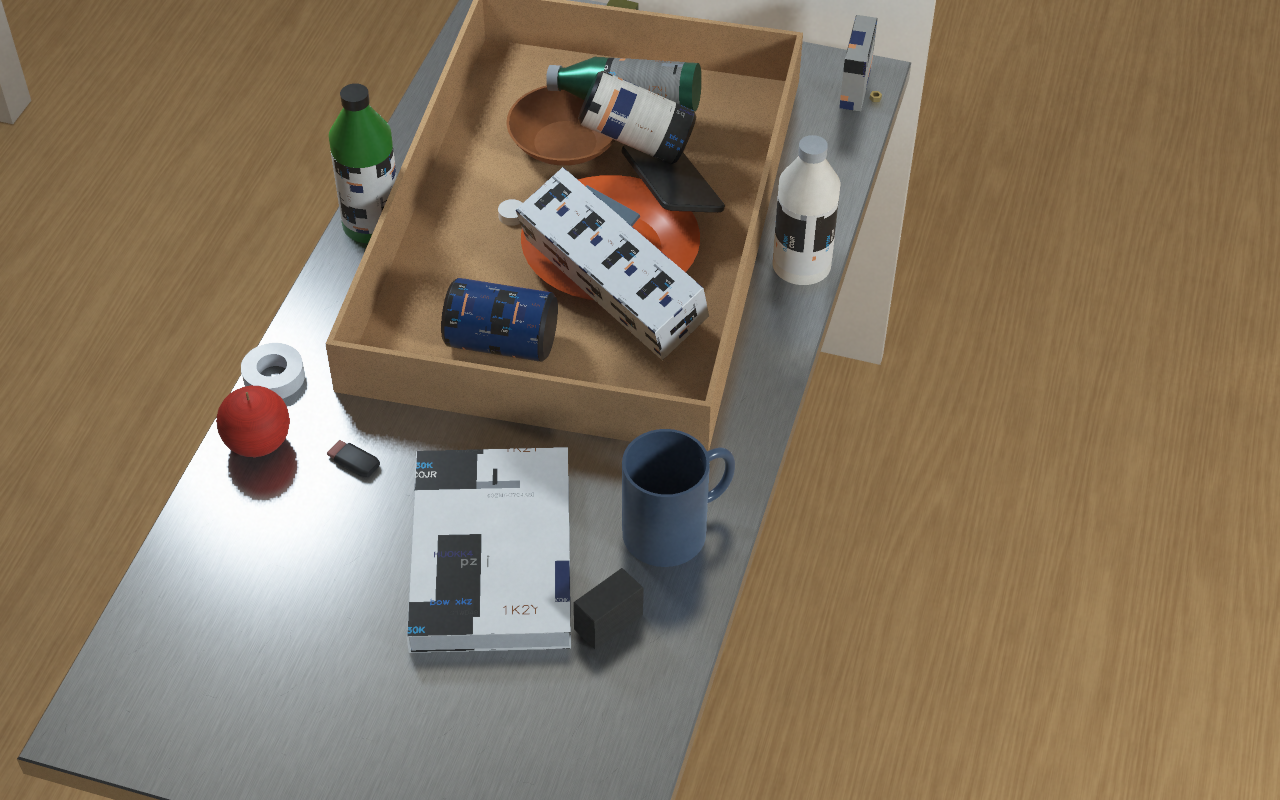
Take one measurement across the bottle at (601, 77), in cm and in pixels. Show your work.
Actual size: about 18.4 cm
Edges: (547, 72), (700, 87)
Size in the image = sqrt((700 - 547)^2 + (87 - 72)^2) = 154 px
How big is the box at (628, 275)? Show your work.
Actual size: about 22.6 cm
Edges: (535, 192), (691, 331)
Size in the image = sqrt((691 - 535)^2 + (331 - 192)^2) = 209 px
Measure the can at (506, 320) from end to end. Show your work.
Actual size: about 11.9 cm
Edges: (442, 310), (555, 328)
Size in the image = sqrt((555 - 442)^2 + (328 - 310)^2) = 114 px
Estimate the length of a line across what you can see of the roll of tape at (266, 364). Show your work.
Actual size: about 7.0 cm
Edges: (244, 357), (304, 378)
Size in the image = sqrt((304 - 244)^2 + (378 - 357)^2) = 64 px
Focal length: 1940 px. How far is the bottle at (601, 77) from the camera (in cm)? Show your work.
Distance from the camera = focal length * actual size / size in the image = 1940 * 18.4 / 154 = 231.8 cm
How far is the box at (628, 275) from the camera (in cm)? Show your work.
Distance from the camera = focal length * actual size / size in the image = 1940 * 22.6 / 209 = 209.8 cm
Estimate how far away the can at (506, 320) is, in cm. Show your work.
Distance from the camera = focal length * actual size / size in the image = 1940 * 11.9 / 114 = 202.5 cm
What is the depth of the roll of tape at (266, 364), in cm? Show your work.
Distance from the camera = focal length * actual size / size in the image = 1940 * 7.0 / 64 = 212.2 cm
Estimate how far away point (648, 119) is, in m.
2.181
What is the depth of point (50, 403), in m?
2.852
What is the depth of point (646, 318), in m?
2.004
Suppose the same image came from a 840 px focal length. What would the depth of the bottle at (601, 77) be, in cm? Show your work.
Distance from the camera = focal length * actual size / size in the image = 840 * 18.4 / 154 = 100.4 cm
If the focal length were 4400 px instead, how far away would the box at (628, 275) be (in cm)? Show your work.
Distance from the camera = focal length * actual size / size in the image = 4400 * 22.6 / 209 = 475.8 cm
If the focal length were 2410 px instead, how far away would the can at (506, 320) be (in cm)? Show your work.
Distance from the camera = focal length * actual size / size in the image = 2410 * 11.9 / 114 = 251.6 cm
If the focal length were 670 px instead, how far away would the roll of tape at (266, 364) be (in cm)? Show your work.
Distance from the camera = focal length * actual size / size in the image = 670 * 7.0 / 64 = 73.3 cm
